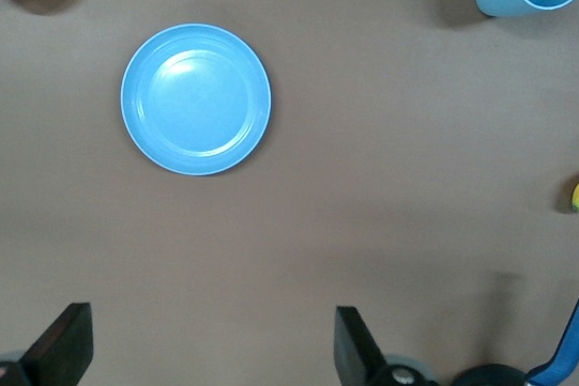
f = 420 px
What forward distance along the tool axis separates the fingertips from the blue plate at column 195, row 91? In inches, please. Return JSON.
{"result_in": 16.2}
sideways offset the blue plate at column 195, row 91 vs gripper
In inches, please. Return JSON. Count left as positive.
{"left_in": 2.0}
